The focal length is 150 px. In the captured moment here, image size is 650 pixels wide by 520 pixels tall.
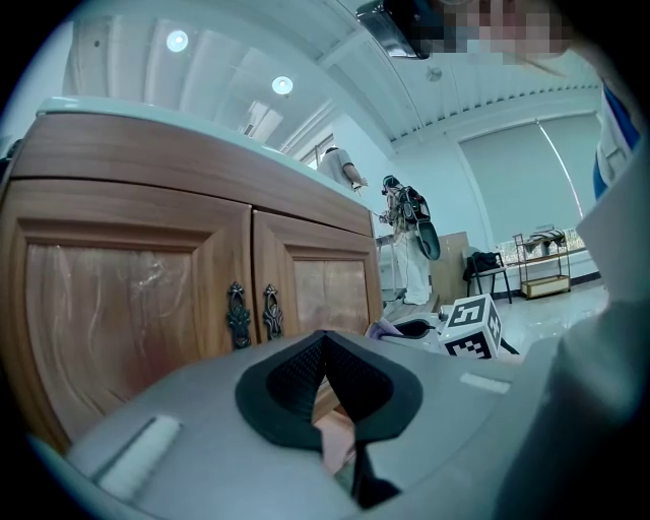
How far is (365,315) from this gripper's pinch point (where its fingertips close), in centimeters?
20.2

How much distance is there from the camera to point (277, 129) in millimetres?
4283

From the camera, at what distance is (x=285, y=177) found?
0.191 m

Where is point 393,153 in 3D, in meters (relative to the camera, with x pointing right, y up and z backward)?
(1.290, 1.925, -2.449)

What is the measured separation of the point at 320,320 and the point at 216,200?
0.189m

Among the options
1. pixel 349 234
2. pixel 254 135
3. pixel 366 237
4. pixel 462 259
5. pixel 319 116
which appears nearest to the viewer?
pixel 349 234

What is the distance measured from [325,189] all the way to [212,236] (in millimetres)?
192

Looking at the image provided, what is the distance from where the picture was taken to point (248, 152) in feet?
0.498

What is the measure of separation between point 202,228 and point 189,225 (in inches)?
0.45

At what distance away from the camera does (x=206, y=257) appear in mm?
114

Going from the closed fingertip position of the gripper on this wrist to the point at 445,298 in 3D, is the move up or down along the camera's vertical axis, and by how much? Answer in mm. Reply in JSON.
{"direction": "down", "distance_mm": 563}

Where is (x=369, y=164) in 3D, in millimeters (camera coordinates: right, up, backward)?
(929, 1937, -2898)

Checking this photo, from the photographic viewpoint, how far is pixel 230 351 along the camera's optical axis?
4.31 inches

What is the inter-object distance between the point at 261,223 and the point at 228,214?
36 millimetres

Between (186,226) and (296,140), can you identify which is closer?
(186,226)

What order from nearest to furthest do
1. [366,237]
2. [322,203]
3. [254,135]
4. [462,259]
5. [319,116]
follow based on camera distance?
[322,203] < [366,237] < [462,259] < [319,116] < [254,135]

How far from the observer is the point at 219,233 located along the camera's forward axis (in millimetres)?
123

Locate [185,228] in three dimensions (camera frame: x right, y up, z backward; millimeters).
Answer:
(-116, 23, -101)

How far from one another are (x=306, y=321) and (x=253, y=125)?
20.414ft

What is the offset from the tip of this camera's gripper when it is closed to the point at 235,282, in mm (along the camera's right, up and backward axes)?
(-89, 29, -16)

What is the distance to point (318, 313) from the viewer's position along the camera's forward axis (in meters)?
0.203

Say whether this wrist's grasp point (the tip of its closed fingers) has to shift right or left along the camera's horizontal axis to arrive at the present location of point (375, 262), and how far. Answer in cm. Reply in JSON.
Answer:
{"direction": "right", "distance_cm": 10.5}

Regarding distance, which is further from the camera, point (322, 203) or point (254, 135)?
point (254, 135)

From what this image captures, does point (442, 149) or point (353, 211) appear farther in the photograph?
point (442, 149)

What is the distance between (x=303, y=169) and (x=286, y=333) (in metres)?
0.230

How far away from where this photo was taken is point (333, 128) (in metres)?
3.576

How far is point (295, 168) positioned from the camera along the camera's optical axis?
0.206m
